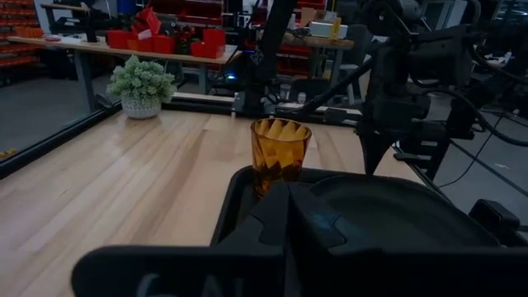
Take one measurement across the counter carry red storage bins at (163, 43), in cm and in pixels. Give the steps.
True size: about 21.0 cm
Edges: (153, 43), (175, 45)
Size in the image = sqrt((175 - 153)^2 + (45 - 43)^2) = 22 px
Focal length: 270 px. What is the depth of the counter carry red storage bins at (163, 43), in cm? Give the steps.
Depth = focal length * true size / size in the image = 270 * 21.0 / 22 = 257.7 cm
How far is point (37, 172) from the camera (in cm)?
44.2
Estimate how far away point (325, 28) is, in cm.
224.8
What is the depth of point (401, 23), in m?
0.38
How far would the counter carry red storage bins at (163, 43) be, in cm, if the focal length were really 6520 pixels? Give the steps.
Depth = focal length * true size / size in the image = 6520 * 21.0 / 22 = 6223.6 cm
